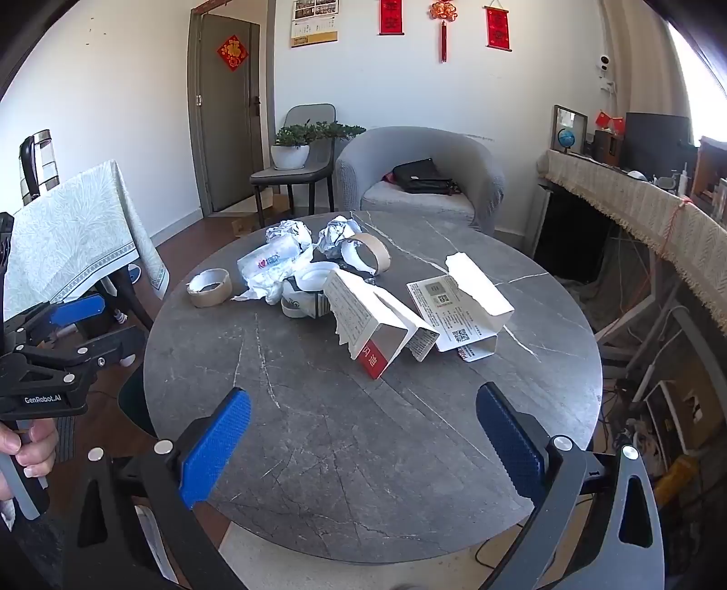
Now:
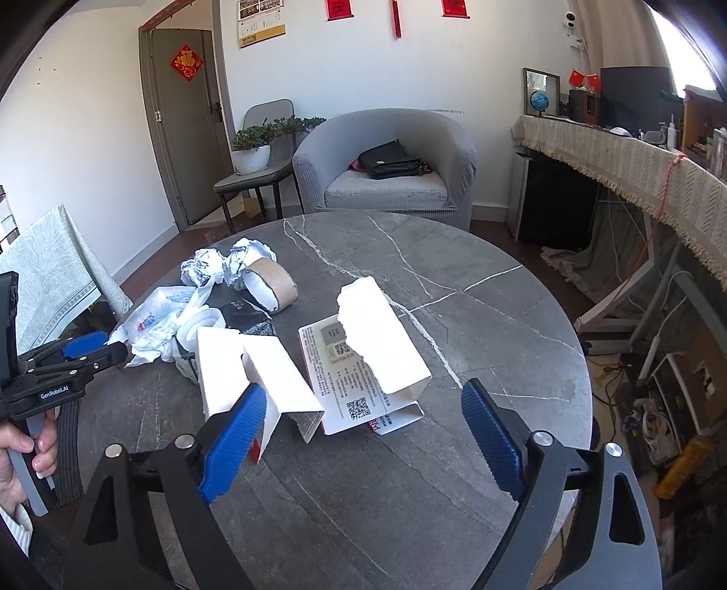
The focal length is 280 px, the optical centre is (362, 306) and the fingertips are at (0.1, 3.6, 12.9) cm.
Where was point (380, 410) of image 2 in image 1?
[475, 337]
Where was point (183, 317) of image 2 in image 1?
[298, 265]
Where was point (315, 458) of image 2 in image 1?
[423, 375]
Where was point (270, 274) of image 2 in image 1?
[370, 245]
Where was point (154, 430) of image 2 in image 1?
[258, 358]
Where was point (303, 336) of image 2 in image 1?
[411, 288]
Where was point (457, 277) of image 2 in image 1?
[502, 273]
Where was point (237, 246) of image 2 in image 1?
[336, 220]
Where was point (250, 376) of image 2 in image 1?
[387, 305]
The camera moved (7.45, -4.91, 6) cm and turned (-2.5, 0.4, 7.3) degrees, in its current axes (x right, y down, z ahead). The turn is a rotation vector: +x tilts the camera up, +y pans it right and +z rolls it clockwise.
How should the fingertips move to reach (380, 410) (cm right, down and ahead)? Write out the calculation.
In image 1: (475, 337)
Lens distortion: small
Corrected for the turn = (475, 337) rotated by (2.5, -0.4, -7.3) degrees = (475, 310)
Shift in y = 310 - 410 = -100 px
Pixels from centre = 310 - 306 = 4 px
Depth = (focal length · move down - pixels from centre · move ahead) / shift = (280 · (-4.91) - 4 · 6) / (-100) = (-1374.8 - 24) / (-100) = -1398.8 / (-100) = 14.0 cm
Right of the camera ≈ 0.9 cm
Down from the camera ≈ 5.5 cm
From the fingertips = (right, down, depth) - fingertips = (0.9, 5.5, 14.0) - (0.1, 3.6, 12.9) = (0.8, 1.9, 1.1) cm
If I closed now, would that point be between the fingertips? no
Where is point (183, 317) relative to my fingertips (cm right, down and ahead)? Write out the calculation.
In image 1: (298, 265)
Lens distortion: too large to triangulate
Estimated depth ≈ 18.6 cm
Right of the camera ≈ -14.0 cm
Down from the camera ≈ 0.9 cm
From the fingertips = (right, down, depth) - fingertips = (-14.0, 0.9, 18.6) - (0.1, 3.6, 12.9) = (-14.1, -2.7, 5.7) cm
If I closed now, would that point be between the fingertips? no
